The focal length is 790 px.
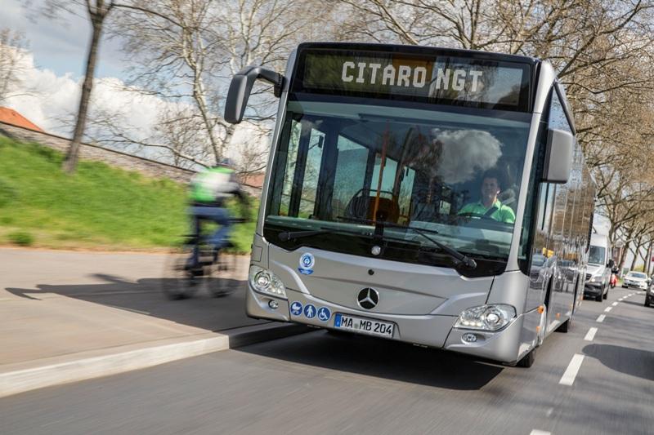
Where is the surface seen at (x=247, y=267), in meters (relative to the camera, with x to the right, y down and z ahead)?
(-1.74, 1.09, 17.31)

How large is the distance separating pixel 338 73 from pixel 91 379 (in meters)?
3.56

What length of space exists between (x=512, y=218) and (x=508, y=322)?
2.91 ft

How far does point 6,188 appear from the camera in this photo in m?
14.8

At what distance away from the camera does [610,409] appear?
22.1 ft

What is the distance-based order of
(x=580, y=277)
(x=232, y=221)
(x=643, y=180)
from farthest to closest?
(x=643, y=180) > (x=580, y=277) > (x=232, y=221)

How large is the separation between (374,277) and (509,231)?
1222 mm

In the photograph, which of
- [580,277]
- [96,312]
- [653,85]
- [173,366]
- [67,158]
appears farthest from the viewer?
[653,85]

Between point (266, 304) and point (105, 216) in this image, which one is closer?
point (266, 304)

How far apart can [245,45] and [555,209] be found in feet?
79.0

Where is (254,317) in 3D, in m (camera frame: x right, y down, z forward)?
(-0.68, 0.94, 7.39)

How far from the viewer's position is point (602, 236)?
3016 cm

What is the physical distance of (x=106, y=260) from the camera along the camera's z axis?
13.0m

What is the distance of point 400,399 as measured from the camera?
6.14 meters

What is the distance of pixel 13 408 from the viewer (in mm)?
4664

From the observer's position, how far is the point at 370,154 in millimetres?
7016

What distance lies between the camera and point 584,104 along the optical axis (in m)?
28.9

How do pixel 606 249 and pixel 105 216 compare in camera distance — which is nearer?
pixel 105 216

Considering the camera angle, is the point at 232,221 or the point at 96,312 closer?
the point at 96,312

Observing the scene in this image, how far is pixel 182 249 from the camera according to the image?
33.7 feet

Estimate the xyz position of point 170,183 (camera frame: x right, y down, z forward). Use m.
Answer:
(-4.44, -0.97, 22.44)

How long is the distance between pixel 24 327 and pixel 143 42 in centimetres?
2212

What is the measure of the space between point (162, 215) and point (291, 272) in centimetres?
1284
